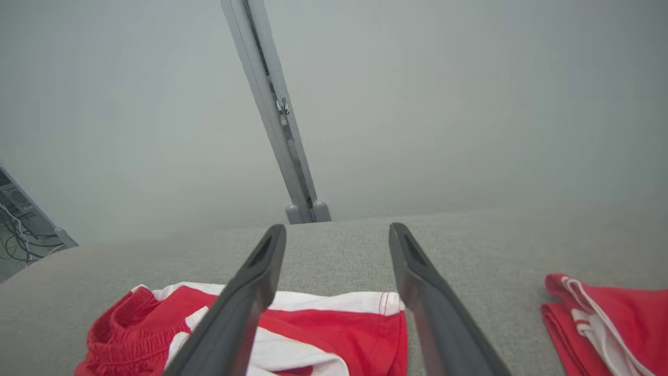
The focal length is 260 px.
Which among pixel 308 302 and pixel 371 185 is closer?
pixel 308 302

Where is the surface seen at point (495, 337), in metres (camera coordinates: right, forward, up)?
(0.124, 0.193, -0.098)

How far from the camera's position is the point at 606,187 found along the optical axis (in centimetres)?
50.4

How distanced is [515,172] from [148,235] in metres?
1.053

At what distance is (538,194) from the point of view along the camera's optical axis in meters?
0.543

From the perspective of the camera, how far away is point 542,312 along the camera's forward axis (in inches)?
7.91

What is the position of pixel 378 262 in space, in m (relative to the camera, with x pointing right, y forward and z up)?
(0.049, 0.280, -0.059)

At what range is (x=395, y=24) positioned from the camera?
42.7 centimetres

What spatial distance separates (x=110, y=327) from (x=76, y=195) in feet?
2.779

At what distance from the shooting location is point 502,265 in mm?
248

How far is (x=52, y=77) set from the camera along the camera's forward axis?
57.2 cm

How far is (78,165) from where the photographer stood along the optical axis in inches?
28.40

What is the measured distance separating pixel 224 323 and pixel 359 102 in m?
0.516

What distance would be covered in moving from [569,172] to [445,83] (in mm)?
317

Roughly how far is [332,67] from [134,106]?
472 millimetres

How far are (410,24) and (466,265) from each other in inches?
15.77

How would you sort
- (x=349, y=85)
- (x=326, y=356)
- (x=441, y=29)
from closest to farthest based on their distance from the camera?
1. (x=326, y=356)
2. (x=441, y=29)
3. (x=349, y=85)

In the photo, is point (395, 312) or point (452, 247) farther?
point (452, 247)

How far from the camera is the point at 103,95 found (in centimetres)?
58.2

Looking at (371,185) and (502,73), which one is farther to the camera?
(371,185)

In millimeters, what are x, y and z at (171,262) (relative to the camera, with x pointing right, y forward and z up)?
(-228, 362, -76)

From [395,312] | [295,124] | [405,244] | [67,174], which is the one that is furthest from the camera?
[67,174]

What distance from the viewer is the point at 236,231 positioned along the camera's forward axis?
41.2cm
